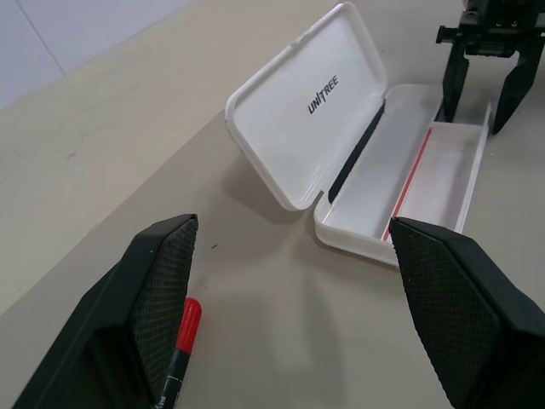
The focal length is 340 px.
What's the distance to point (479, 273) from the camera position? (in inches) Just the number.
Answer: 2.6
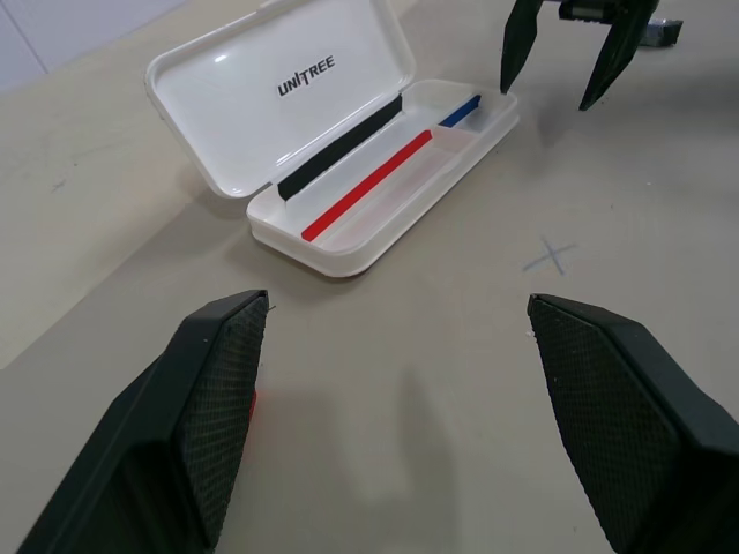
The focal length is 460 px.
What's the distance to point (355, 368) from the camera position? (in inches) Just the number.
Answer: 7.9
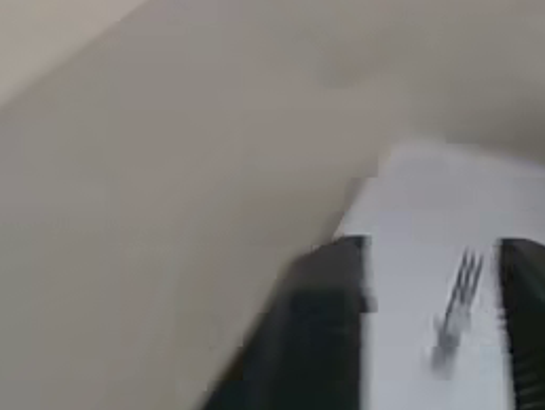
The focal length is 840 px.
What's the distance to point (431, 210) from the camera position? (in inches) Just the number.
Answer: 11.1
